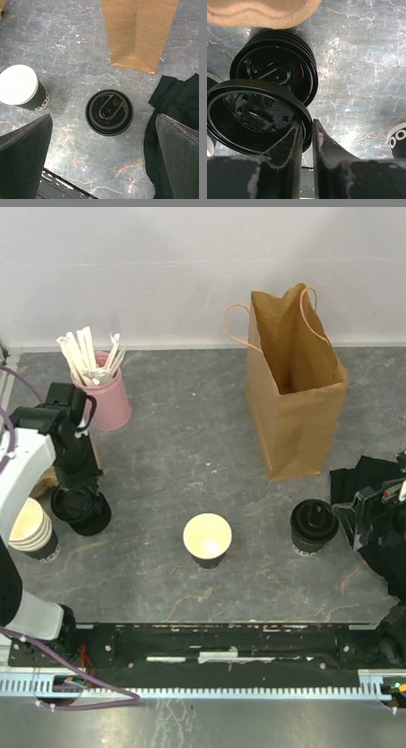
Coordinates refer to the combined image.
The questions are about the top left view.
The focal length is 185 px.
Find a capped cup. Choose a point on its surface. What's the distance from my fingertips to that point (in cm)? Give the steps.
Where the fingertips would meet: pixel (103, 117), depth ≈ 15.0 cm
Capped cup: pixel (109, 111), depth ≈ 33.1 cm
Forward = object depth − fingertip depth = 33.1 − 15.0 = 18.1 cm
Right of the fingertips ≈ 0.9 cm
Down from the fingertips ≈ 1.0 cm
Straight-line distance = √(forward² + right² + down²) = √(18.1² + 0.9² + 1.0²) = 18.1 cm
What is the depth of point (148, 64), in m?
0.448
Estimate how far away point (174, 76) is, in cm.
47.4
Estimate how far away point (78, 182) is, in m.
0.409
